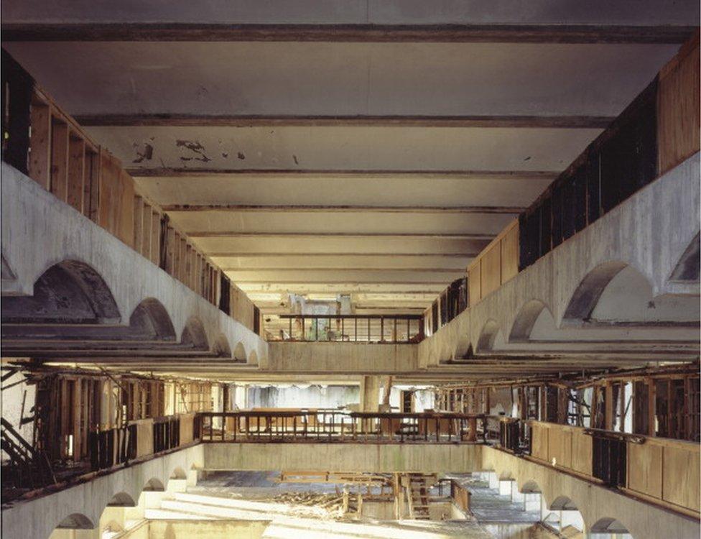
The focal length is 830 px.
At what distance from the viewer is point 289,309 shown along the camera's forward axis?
3262cm

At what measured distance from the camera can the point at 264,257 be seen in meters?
22.8

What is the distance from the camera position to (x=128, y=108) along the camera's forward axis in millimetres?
11281

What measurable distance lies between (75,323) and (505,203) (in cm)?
925

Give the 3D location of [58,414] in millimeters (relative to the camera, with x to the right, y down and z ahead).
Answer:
(-7022, 3481, 19922)

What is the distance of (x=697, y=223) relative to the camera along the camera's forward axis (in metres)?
5.53

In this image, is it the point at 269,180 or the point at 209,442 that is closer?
the point at 269,180

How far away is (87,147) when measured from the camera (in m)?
9.23

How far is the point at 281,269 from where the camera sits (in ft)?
81.1

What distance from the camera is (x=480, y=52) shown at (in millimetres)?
9984

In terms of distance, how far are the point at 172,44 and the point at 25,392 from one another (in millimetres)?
9077

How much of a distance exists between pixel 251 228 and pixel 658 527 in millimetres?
10702

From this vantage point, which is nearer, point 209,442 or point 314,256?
point 314,256

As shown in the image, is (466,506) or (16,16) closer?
(16,16)

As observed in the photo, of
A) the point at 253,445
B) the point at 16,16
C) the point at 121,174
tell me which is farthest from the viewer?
the point at 253,445

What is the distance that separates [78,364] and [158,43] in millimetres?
13166

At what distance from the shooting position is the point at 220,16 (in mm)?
8773

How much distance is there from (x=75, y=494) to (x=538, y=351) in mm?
8573

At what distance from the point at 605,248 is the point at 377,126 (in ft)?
16.3

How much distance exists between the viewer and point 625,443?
1500 centimetres

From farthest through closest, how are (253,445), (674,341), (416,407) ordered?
(416,407), (253,445), (674,341)

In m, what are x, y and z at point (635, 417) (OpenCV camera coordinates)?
(6.15, 3.20, 17.89)

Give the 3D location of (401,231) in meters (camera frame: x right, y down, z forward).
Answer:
(1.20, -0.88, 19.28)
